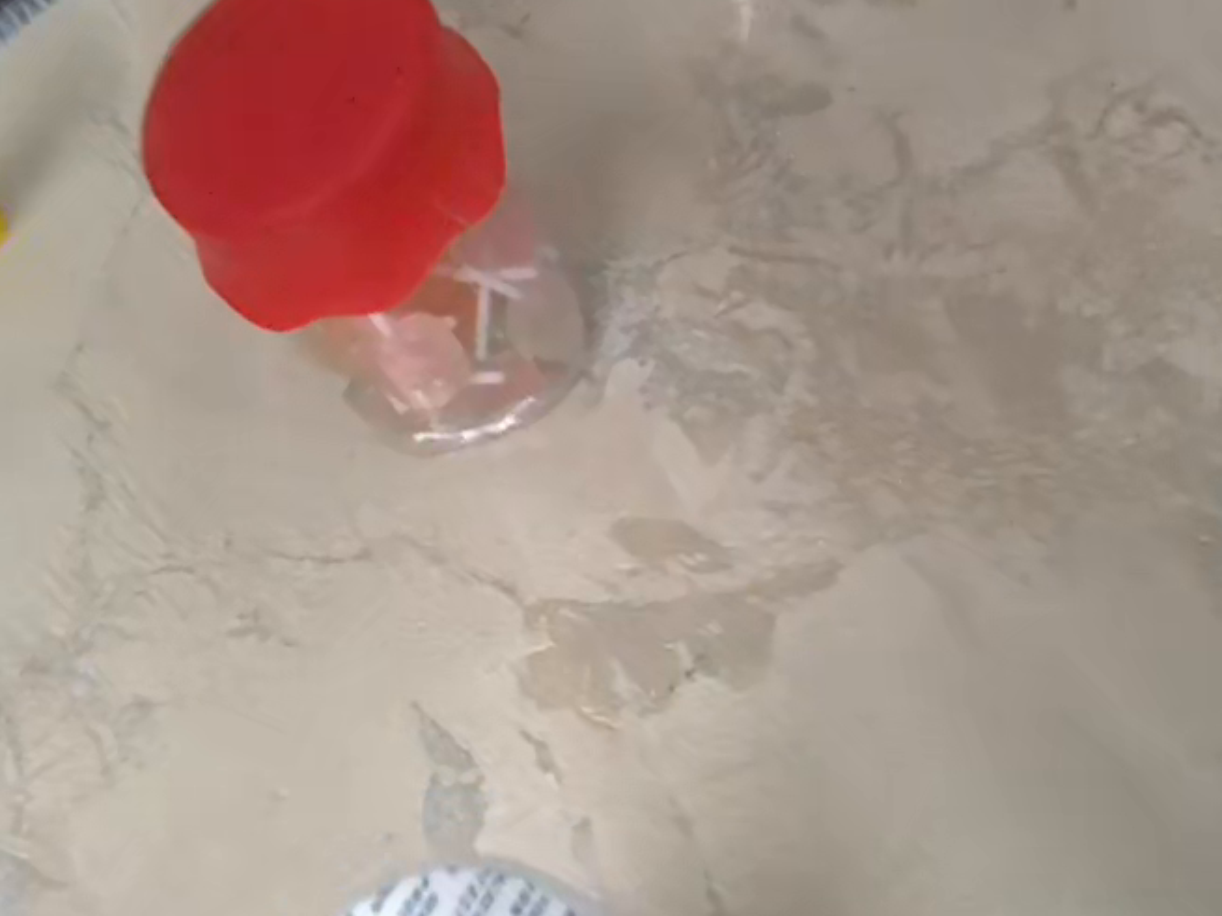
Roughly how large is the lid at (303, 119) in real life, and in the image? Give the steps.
Physical span ≈ 7.0 cm
Edges: (210, 7), (428, 271)
Span in the image = √((428 − 210)² + (271 − 7)²) = 342 px
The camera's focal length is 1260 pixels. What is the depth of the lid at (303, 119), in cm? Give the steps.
Distance = focal length × physical span / span in the image = 1260 × 7.0 / 342 = 25.8 cm
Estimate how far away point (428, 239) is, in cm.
24.6
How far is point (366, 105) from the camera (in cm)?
23.6
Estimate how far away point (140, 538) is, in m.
0.340
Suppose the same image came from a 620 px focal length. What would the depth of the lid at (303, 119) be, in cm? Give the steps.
Distance = focal length × physical span / span in the image = 620 × 7.0 / 342 = 12.7 cm
